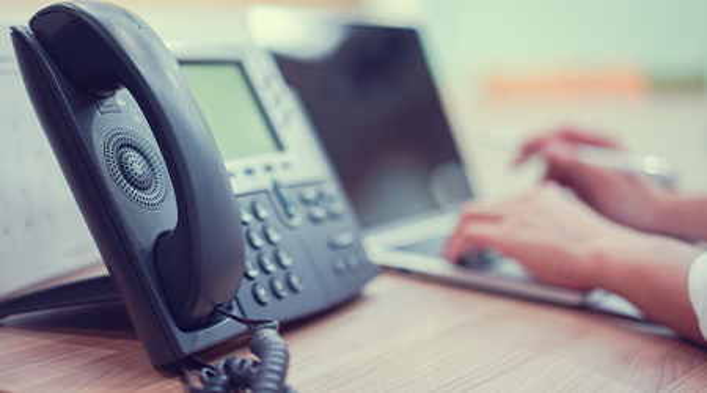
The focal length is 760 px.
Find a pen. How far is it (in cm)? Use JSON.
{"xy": [602, 157], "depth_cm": 65.3}
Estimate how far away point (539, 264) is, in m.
0.47
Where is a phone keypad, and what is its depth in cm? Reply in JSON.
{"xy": [299, 250], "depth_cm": 41.9}
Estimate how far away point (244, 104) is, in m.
0.46
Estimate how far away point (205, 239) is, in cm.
33.8
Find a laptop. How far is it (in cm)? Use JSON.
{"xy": [391, 146], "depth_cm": 62.1}
